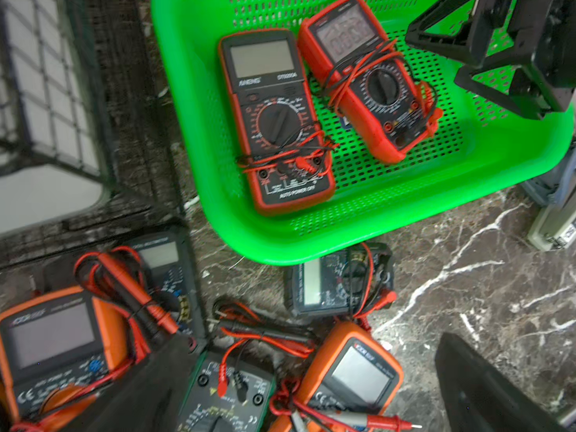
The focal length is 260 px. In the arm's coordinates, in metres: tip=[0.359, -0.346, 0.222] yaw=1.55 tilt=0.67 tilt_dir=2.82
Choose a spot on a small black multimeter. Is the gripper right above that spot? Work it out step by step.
Small black multimeter: pixel (329, 280)
Spot straight below the gripper: (268, 279)
Error right in the picture ≈ 0.056 m
Error up in the picture ≈ 0.003 m
Picture right, in the arm's axes = (cos(yaw), sin(yaw)) = (cos(1.55), sin(1.55)) = (0.021, 1.000)
Picture up, in the arm's axes = (-sin(yaw), cos(yaw)) = (-1.000, 0.021)
Move = error right · picture right + error up · picture up = 0.056 · (0.021, 1.000) + 0.003 · (-1.000, 0.021) = (-0.002, 0.056) m
Goal = tip + move = (0.359, -0.346) + (-0.002, 0.056) = (0.357, -0.290) m
Distance to move = √((-0.002)² + 0.056²) = 0.056 m
Lined up (within 0.02 m)? 0.056 ≥ 0.02, so no
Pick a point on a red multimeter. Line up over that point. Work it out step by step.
Red multimeter: pixel (386, 109)
Spot straight below the gripper: (268, 279)
Error right in the picture ≈ 0.115 m
Error up in the picture ≈ 0.167 m
Picture right, in the arm's axes = (cos(yaw), sin(yaw)) = (cos(1.55), sin(1.55)) = (0.021, 1.000)
Picture up, in the arm's axes = (-sin(yaw), cos(yaw)) = (-1.000, 0.021)
Move = error right · picture right + error up · picture up = 0.115 · (0.021, 1.000) + 0.167 · (-1.000, 0.021) = (-0.165, 0.119) m
Goal = tip + move = (0.359, -0.346) + (-0.165, 0.119) = (0.194, -0.227) m
Distance to move = √((-0.165)² + 0.119²) = 0.203 m
Lined up already (within 0.02 m)? 0.203 ≥ 0.02, so no
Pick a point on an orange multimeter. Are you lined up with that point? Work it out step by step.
Orange multimeter: pixel (352, 379)
Spot straight below the gripper: (268, 279)
Error right in the picture ≈ 0.080 m
Error up in the picture ≈ -0.086 m
Picture right, in the arm's axes = (cos(yaw), sin(yaw)) = (cos(1.55), sin(1.55)) = (0.021, 1.000)
Picture up, in the arm's axes = (-sin(yaw), cos(yaw)) = (-1.000, 0.021)
Move = error right · picture right + error up · picture up = 0.080 · (0.021, 1.000) + (-0.086) · (-1.000, 0.021) = (0.088, 0.078) m
Goal = tip + move = (0.359, -0.346) + (0.088, 0.078) = (0.447, -0.268) m
Distance to move = √(0.088² + 0.078²) = 0.118 m
Lined up (within 0.02 m)? 0.118 ≥ 0.02, so no
